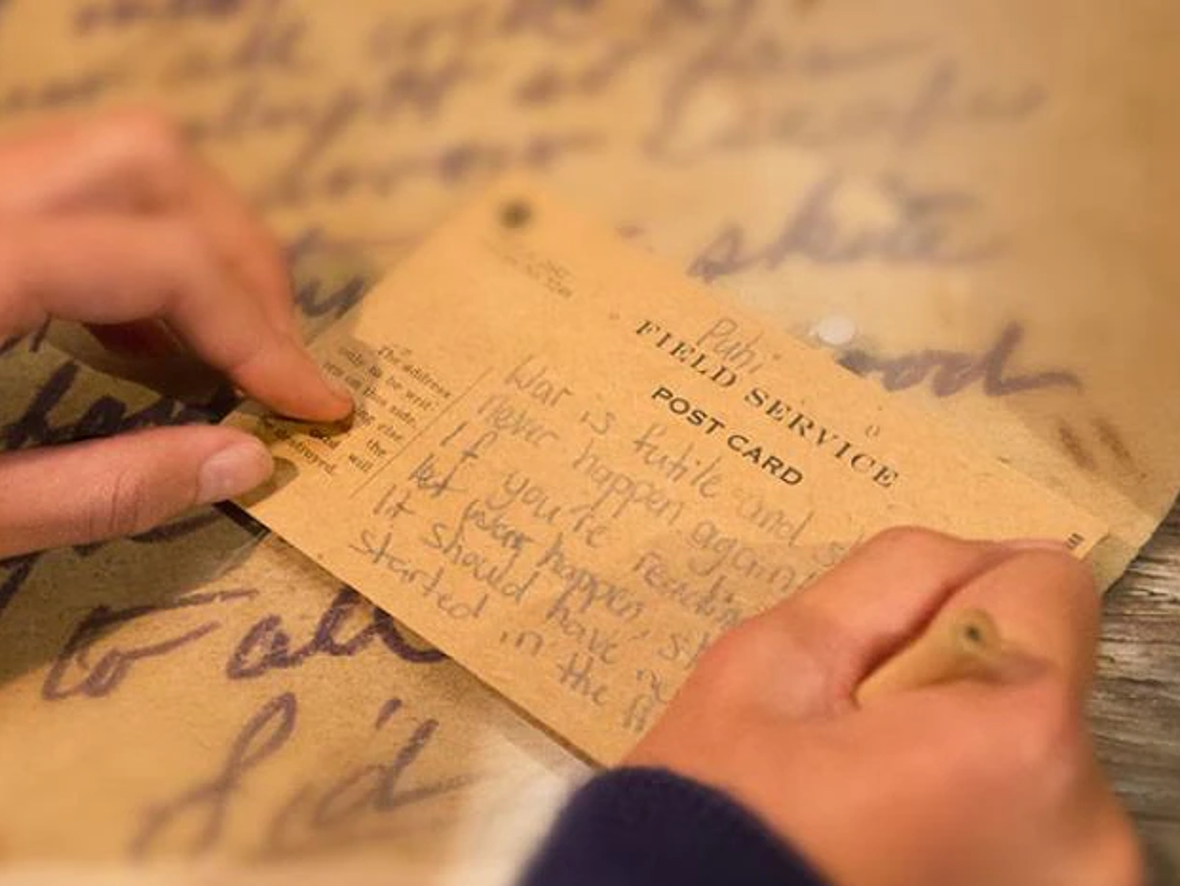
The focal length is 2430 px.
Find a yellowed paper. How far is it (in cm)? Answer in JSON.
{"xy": [603, 468], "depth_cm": 39.2}
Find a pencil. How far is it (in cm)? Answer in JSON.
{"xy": [939, 656], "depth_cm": 32.8}
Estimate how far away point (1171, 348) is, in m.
0.407
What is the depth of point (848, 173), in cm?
43.3
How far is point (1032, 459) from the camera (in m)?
0.397
